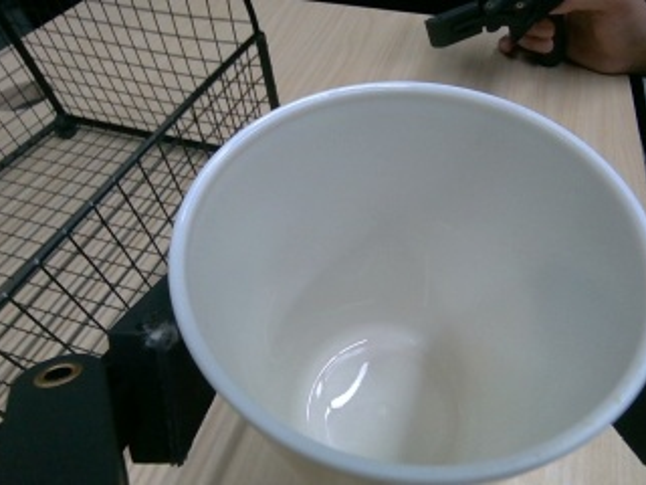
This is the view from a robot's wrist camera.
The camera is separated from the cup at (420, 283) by 11 centimetres.
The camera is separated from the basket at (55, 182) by 33 centimetres.
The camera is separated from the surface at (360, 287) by 11 centimetres.
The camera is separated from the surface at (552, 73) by 38 centimetres.
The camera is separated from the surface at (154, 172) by 33 centimetres.
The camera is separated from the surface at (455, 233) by 9 centimetres.
